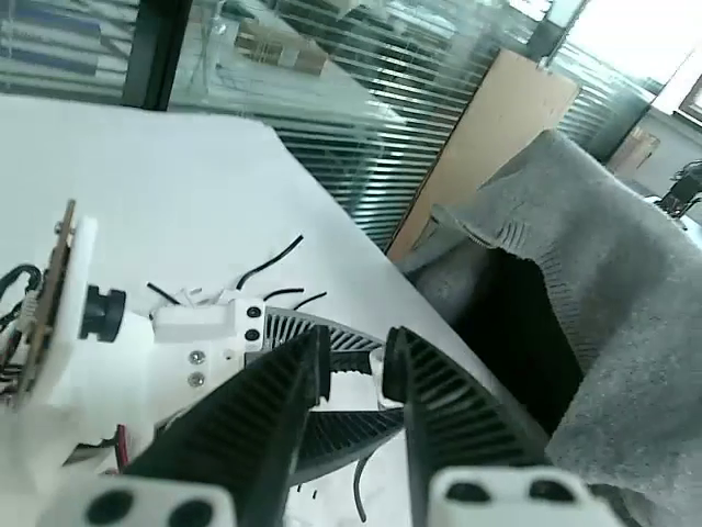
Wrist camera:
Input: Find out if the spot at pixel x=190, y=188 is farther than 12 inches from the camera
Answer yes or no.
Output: Yes.
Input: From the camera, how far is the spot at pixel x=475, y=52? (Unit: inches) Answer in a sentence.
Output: The spot at pixel x=475, y=52 has a depth from the camera of 51.8 inches.
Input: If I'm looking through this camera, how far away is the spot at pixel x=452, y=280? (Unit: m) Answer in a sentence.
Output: The camera sees the spot at pixel x=452, y=280 at a depth of 0.596 meters.
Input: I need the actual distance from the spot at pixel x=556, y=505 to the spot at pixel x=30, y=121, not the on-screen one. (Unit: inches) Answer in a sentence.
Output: The Euclidean distance from the spot at pixel x=556, y=505 to the spot at pixel x=30, y=121 measures 27.3 inches.
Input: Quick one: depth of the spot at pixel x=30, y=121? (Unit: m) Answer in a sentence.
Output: From the viewpoint of this photo, the spot at pixel x=30, y=121 is 0.597 meters away.
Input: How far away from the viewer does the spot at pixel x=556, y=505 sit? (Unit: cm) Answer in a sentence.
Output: Relative to the camera, the spot at pixel x=556, y=505 sits at a depth of 7.1 centimeters.
